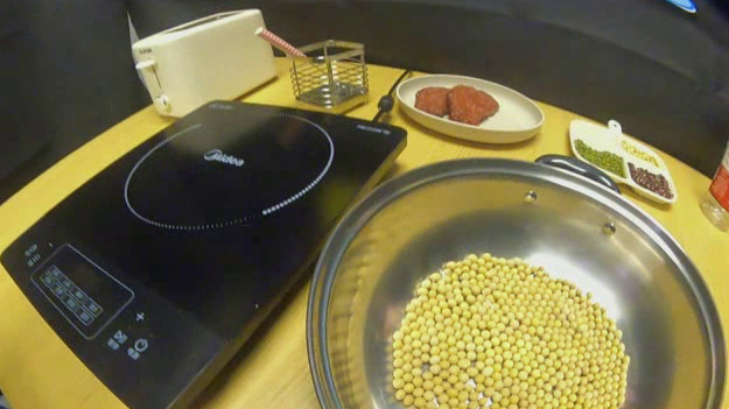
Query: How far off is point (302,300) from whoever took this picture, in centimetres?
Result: 24.9
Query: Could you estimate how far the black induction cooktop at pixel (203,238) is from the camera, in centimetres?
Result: 23.8
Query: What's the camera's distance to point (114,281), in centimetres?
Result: 20.1
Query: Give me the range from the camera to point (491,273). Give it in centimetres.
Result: 26.2
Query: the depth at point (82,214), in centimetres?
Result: 25.9
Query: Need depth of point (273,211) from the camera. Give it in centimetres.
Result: 26.3
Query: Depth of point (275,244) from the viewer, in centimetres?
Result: 23.6
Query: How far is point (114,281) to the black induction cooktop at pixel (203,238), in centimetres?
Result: 7.0
